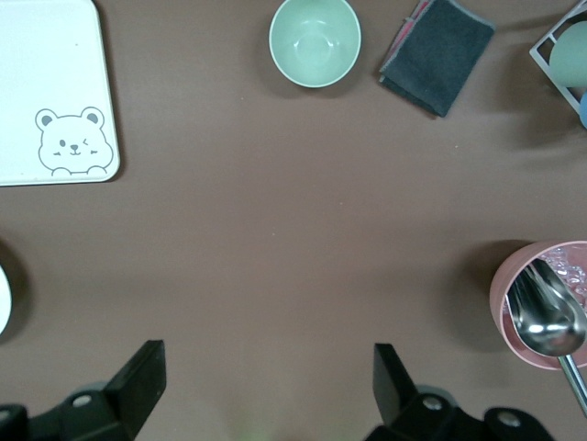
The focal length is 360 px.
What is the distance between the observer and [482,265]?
1.900 feet

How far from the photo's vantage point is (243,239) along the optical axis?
1.877 feet

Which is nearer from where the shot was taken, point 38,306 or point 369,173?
point 369,173

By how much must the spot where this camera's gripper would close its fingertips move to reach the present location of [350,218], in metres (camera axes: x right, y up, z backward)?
(0.098, 0.066, -0.400)

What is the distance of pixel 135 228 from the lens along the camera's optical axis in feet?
1.866

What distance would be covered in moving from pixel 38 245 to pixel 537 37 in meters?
0.831

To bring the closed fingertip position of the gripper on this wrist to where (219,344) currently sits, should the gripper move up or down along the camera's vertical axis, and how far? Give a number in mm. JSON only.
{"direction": "down", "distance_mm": 152}

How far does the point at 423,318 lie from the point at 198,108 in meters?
0.496

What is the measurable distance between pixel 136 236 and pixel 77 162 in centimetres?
14.3

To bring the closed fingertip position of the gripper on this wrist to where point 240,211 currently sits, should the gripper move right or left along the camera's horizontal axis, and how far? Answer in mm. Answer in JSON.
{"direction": "left", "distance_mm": 76}

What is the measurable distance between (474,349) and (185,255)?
517 mm

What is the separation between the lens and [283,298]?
0.592 meters

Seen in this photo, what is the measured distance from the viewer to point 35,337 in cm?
60.9

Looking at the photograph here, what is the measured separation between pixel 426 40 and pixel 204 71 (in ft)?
1.048

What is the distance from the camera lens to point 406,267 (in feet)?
1.905

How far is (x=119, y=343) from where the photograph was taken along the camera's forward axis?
61.0cm

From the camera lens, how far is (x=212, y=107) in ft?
1.741

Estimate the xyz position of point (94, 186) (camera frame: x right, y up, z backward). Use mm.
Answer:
(-316, 55, -555)

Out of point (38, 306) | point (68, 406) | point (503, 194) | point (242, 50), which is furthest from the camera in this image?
point (38, 306)

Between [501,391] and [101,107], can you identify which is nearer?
[101,107]

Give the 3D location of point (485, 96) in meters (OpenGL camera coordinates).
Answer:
(0.284, 0.187, -0.526)

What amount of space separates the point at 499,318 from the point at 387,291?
16.5 cm

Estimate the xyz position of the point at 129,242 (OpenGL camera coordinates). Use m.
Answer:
(-0.269, -0.033, -0.574)

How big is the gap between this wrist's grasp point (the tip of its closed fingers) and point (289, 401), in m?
0.535

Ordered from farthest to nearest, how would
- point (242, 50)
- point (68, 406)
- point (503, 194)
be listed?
point (503, 194) → point (242, 50) → point (68, 406)

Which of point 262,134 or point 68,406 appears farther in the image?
point 262,134

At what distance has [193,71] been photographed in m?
0.520
